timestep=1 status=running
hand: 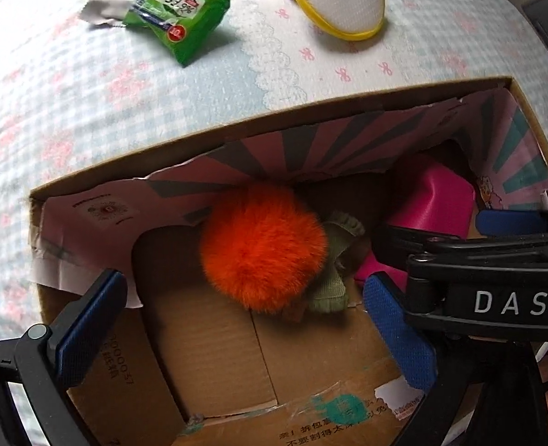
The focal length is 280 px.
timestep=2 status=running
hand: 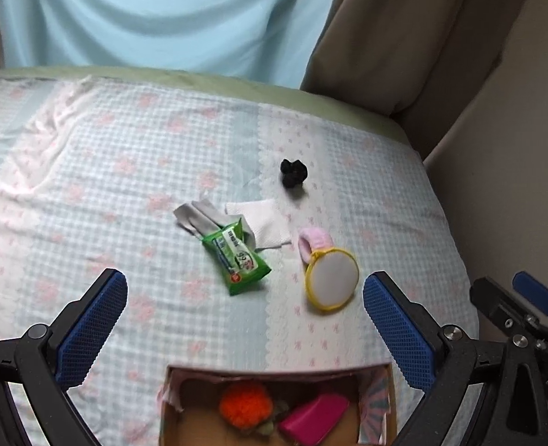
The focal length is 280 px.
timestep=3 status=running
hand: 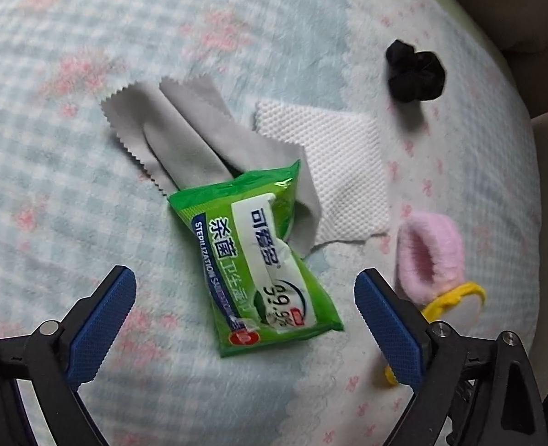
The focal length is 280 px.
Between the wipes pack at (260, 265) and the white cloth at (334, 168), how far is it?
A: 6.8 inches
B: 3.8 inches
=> B
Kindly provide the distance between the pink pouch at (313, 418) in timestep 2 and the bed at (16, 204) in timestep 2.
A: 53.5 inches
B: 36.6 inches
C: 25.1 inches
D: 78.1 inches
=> C
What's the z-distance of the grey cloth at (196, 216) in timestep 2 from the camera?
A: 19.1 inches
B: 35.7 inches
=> A
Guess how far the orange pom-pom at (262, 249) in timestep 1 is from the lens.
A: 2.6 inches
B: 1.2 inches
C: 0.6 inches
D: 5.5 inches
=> D
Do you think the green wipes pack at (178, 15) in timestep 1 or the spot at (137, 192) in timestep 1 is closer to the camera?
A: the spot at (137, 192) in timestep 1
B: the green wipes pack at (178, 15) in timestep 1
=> A
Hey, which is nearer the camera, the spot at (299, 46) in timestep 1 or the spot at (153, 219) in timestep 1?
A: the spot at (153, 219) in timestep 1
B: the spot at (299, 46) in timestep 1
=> A
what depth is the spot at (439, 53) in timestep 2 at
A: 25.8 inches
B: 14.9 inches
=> A
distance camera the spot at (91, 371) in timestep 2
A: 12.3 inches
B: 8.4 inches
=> A
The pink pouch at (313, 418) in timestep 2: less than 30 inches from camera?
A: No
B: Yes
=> B
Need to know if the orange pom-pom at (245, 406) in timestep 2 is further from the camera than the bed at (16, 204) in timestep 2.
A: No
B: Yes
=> A
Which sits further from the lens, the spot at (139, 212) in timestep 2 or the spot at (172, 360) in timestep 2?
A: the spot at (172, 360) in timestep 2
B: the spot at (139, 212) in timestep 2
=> B
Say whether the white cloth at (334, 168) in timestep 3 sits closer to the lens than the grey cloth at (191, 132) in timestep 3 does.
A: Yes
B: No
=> B
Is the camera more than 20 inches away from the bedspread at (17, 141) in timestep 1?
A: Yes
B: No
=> B
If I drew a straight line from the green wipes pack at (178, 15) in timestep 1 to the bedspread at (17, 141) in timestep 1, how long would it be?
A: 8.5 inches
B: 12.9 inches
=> A
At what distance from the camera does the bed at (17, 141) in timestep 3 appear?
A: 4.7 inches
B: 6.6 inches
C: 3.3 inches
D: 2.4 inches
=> A
